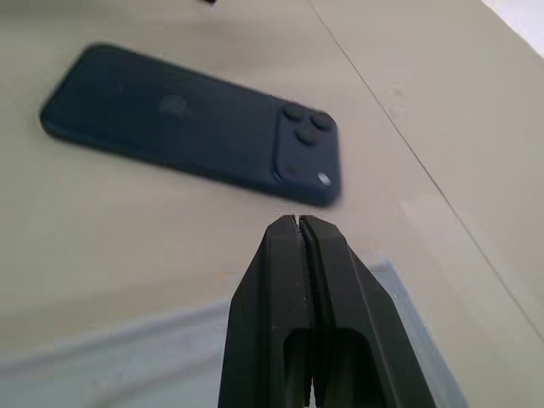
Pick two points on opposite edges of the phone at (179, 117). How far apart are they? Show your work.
True span ≈ 15.9 cm
Endpoints: (59, 85), (338, 160)
Span in the image = √((338 − 59)² + (160 − 85)²) = 289 px
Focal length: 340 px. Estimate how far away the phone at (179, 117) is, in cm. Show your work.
Depth = focal length × true span ÷ span in the image = 340 × 15.9 ÷ 289 = 18.7 cm
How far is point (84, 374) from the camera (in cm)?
11.6
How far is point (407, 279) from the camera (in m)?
0.18
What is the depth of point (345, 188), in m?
0.21
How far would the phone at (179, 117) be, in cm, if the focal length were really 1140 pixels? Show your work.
Depth = focal length × true span ÷ span in the image = 1140 × 15.9 ÷ 289 = 62.7 cm
